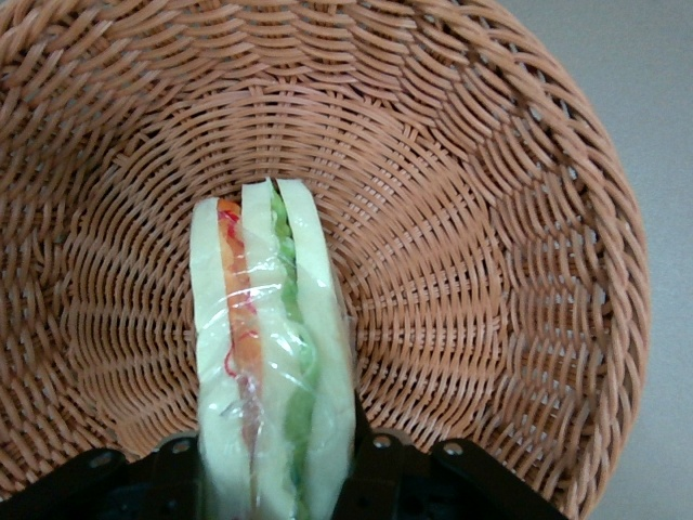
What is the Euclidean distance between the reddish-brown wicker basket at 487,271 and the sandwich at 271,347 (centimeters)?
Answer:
About 11.0 cm, straight-line.
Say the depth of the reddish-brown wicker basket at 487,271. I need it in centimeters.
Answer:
I'd estimate 18.9 cm.
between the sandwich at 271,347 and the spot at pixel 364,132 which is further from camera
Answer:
It would be the spot at pixel 364,132.
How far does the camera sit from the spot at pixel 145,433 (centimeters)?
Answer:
About 21.1 cm from the camera.
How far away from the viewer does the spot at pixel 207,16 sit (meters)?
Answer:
Estimated at 0.156 m.
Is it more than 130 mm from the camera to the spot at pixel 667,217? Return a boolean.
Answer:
True
